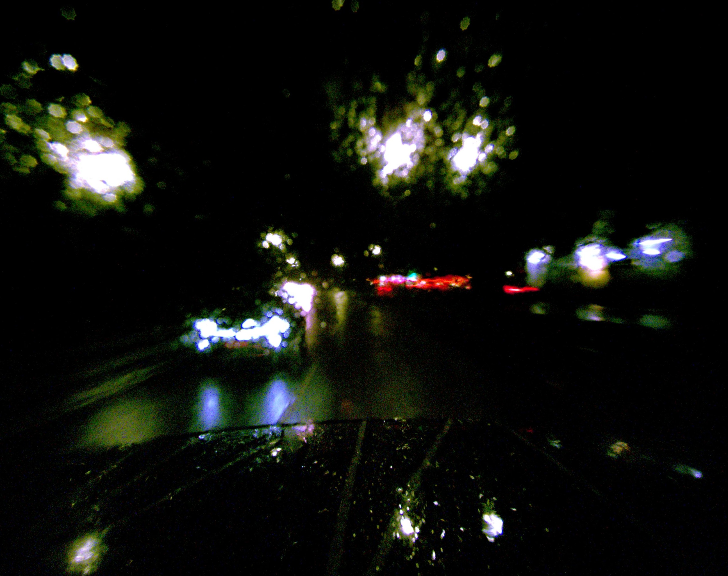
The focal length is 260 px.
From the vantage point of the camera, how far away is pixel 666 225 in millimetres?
12466

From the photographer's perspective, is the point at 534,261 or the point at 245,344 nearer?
the point at 245,344

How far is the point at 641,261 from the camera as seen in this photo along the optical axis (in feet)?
85.1

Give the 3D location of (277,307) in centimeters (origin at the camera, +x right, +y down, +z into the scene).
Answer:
(-251, 49, 735)

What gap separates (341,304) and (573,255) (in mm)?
30598

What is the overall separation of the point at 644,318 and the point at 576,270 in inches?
1100

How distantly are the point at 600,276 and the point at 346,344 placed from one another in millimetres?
35839

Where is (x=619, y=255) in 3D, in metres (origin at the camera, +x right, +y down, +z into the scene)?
(27.59, -3.85, 27.81)

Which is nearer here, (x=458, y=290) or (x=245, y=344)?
(x=245, y=344)

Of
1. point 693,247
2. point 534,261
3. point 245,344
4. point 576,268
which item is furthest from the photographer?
point 534,261

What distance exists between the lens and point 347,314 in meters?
16.0

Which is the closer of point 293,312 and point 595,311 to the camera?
point 293,312

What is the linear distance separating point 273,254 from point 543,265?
37.6 meters

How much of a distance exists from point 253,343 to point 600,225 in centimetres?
1899

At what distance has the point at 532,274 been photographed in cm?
3666

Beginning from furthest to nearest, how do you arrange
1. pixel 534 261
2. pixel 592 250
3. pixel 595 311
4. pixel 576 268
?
pixel 534 261 > pixel 576 268 > pixel 592 250 > pixel 595 311

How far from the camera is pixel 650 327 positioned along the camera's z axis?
8312 millimetres

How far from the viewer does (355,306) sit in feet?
71.8

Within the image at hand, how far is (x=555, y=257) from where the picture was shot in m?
35.4

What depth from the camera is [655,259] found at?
2479 cm

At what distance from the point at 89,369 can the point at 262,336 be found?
449 centimetres

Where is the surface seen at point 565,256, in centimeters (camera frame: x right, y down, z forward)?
(2658, -450, 3394)

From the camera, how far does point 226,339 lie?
208 inches
